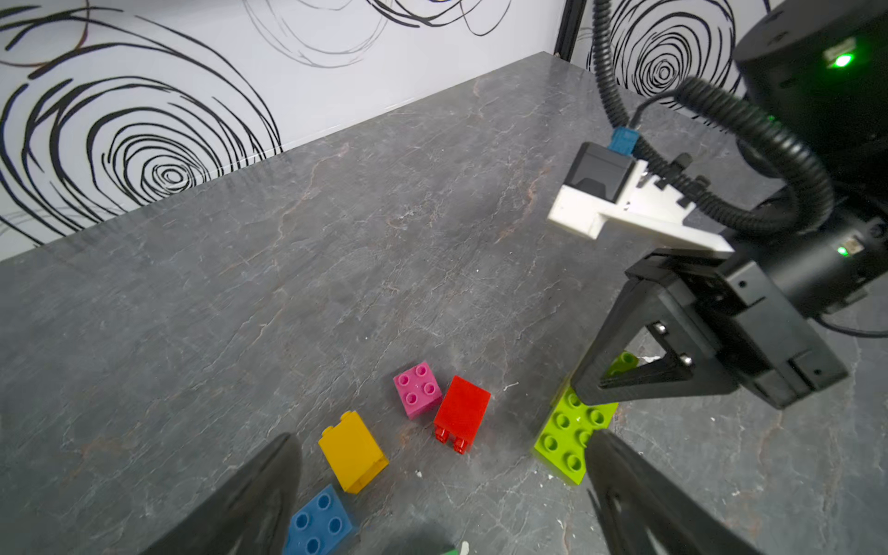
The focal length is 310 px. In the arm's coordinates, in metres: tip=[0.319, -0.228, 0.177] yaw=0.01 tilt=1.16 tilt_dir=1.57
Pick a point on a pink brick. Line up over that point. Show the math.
Pink brick: pixel (416, 389)
Spot straight below the gripper: (436, 512)
Offset right in the picture ≈ -0.017 m
Offset up in the picture ≈ 0.077 m
Picture right, in the arm's axes = (cos(yaw), sin(yaw)) = (cos(0.01), sin(0.01)) = (1.000, 0.010)
Picture up, in the arm's axes = (-sin(yaw), cos(yaw)) = (-0.010, 1.000)
Move = offset right · picture right + offset up · picture up = -0.017 · (1.000, 0.010) + 0.077 · (-0.010, 1.000) = (-0.018, 0.077) m
Target = tip + move = (0.319, -0.228) + (-0.018, 0.077) = (0.301, -0.151) m
Distance to move = √((-0.018)² + 0.077²) = 0.079 m
Lined up to begin with (within 0.02 m)? 0.079 ≥ 0.02, so no
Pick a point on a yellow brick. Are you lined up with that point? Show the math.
Yellow brick: pixel (353, 451)
Spot straight below the gripper: (436, 512)
Offset right in the picture ≈ -0.060 m
Offset up in the picture ≈ 0.032 m
Picture right, in the arm's axes = (cos(yaw), sin(yaw)) = (cos(0.01), sin(0.01)) = (1.000, 0.010)
Picture up, in the arm's axes = (-sin(yaw), cos(yaw)) = (-0.010, 1.000)
Move = offset right · picture right + offset up · picture up = -0.060 · (1.000, 0.010) + 0.032 · (-0.010, 1.000) = (-0.060, 0.031) m
Target = tip + move = (0.319, -0.228) + (-0.060, 0.031) = (0.259, -0.197) m
Distance to move = √((-0.060)² + 0.031²) = 0.068 m
Lined up (within 0.02 m)? 0.068 ≥ 0.02, so no
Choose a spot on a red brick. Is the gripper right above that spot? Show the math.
Red brick: pixel (463, 413)
Spot straight below the gripper: (436, 512)
Offset right in the picture ≈ 0.020 m
Offset up in the picture ≈ 0.055 m
Picture right, in the arm's axes = (cos(yaw), sin(yaw)) = (cos(0.01), sin(0.01)) = (1.000, 0.010)
Picture up, in the arm's axes = (-sin(yaw), cos(yaw)) = (-0.010, 1.000)
Move = offset right · picture right + offset up · picture up = 0.020 · (1.000, 0.010) + 0.055 · (-0.010, 1.000) = (0.019, 0.055) m
Target = tip + move = (0.319, -0.228) + (0.019, 0.055) = (0.338, -0.173) m
Distance to move = √(0.019² + 0.055²) = 0.058 m
Lined up (within 0.02 m)? 0.058 ≥ 0.02, so no
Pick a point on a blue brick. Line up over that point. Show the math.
Blue brick: pixel (319, 524)
Spot straight below the gripper: (436, 512)
Offset right in the picture ≈ -0.078 m
Offset up in the picture ≈ -0.007 m
Picture right, in the arm's axes = (cos(yaw), sin(yaw)) = (cos(0.01), sin(0.01)) = (1.000, 0.010)
Picture up, in the arm's axes = (-sin(yaw), cos(yaw)) = (-0.010, 1.000)
Move = offset right · picture right + offset up · picture up = -0.078 · (1.000, 0.010) + (-0.007) · (-0.010, 1.000) = (-0.078, -0.008) m
Target = tip + move = (0.319, -0.228) + (-0.078, -0.008) = (0.241, -0.236) m
Distance to move = √((-0.078)² + (-0.008)²) = 0.078 m
Lined up to begin with (within 0.02 m)? 0.078 ≥ 0.02, so no
